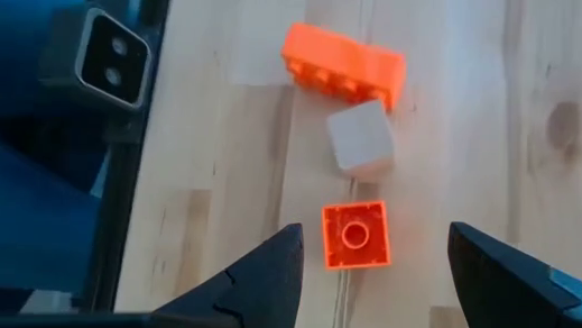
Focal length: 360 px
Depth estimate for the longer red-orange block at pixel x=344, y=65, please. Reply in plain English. Somewhere near 186 millimetres.
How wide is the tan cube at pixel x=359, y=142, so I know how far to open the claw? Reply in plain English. About 30 millimetres.
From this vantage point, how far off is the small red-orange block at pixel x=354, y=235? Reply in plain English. Close to 182 millimetres.
